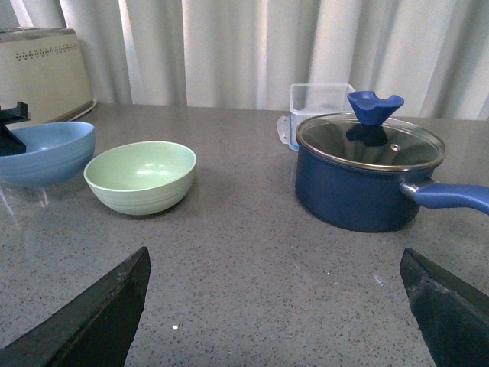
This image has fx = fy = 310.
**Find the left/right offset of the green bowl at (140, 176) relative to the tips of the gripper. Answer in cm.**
Left 15.9 cm

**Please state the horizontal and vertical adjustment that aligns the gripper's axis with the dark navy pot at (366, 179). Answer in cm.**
Right 11.8 cm and down 8.1 cm

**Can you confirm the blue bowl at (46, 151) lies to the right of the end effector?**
No

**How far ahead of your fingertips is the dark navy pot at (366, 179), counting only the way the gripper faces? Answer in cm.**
20.2 cm

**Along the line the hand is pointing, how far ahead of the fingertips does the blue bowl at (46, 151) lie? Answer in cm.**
24.5 cm

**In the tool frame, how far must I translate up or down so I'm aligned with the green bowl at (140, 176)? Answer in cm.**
Down 13.7 cm

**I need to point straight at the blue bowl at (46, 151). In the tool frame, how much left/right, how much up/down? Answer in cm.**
Left 23.7 cm and down 6.9 cm

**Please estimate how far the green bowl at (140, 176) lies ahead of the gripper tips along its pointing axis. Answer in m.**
0.312 m

